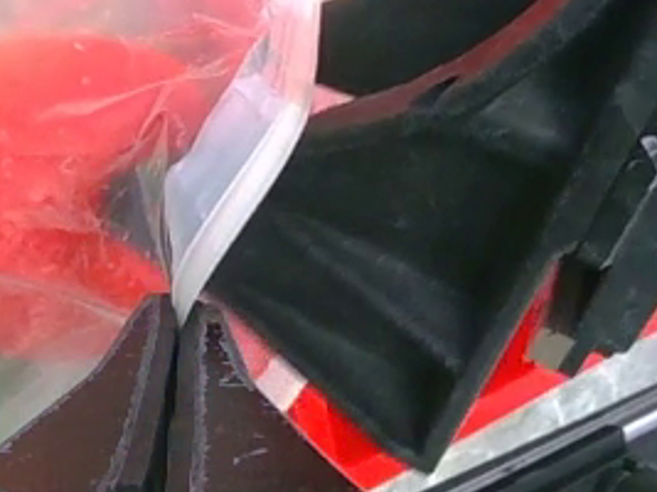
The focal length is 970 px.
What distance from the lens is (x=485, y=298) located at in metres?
0.159

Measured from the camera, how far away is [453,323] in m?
0.162

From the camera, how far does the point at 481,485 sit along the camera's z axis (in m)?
0.527

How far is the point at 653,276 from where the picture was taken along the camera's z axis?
0.168 meters

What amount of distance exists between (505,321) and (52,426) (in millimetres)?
84

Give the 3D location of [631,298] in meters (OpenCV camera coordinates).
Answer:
(0.051, 0.009, 0.171)

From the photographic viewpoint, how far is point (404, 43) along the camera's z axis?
24.6cm

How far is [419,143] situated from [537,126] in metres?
0.021

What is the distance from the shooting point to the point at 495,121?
5.45 inches

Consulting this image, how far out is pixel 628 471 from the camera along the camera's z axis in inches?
22.95

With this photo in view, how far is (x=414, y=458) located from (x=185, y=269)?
0.051 metres

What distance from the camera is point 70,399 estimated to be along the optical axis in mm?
99

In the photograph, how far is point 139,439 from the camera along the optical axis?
0.296 ft

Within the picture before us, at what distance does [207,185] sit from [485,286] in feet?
0.160

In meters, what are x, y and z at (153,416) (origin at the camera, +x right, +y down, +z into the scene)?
(-0.018, 0.017, 0.097)

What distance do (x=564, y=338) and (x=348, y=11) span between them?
10.6 centimetres

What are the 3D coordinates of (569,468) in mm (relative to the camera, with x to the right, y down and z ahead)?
(134, 125, 563)
